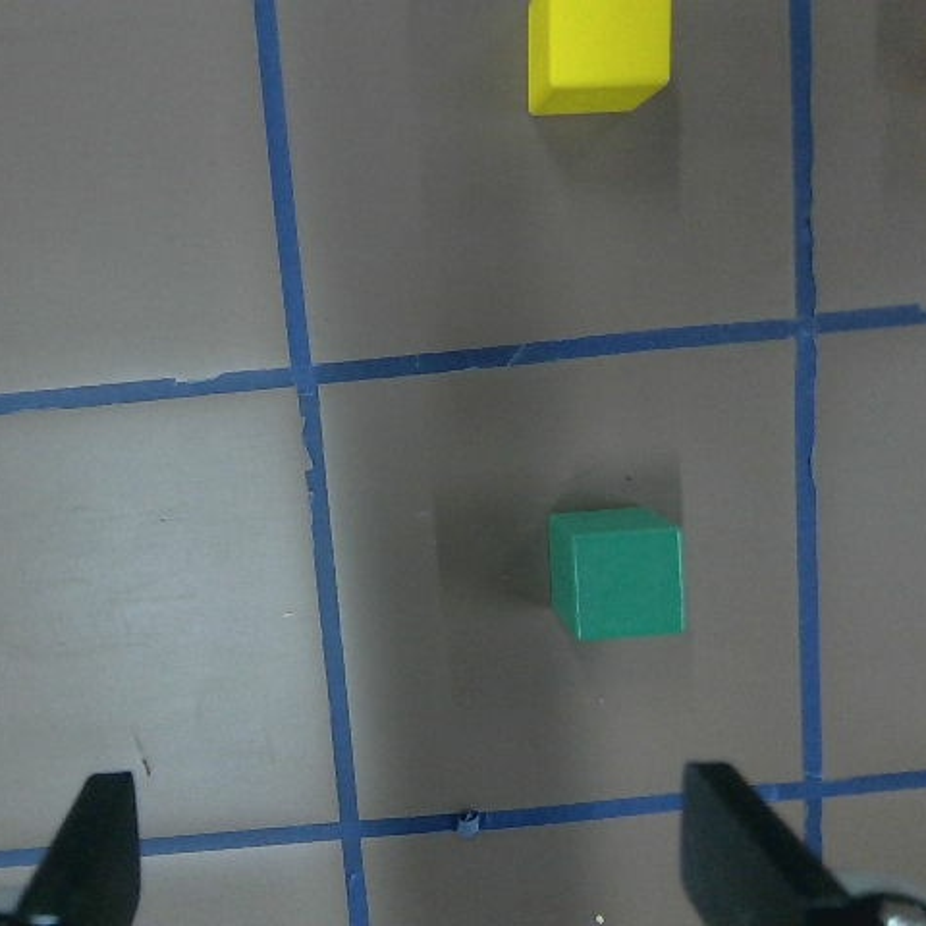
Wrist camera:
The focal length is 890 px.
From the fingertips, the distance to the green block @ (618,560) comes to 26.2 centimeters.
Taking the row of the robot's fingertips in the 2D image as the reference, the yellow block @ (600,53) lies above it.
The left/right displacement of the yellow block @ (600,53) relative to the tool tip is 9.5 centimeters to the right.
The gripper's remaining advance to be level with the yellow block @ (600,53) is 23.0 centimeters.
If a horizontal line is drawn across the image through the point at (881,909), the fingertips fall above it.
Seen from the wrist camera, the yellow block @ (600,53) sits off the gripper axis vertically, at 20.2 centimeters up.
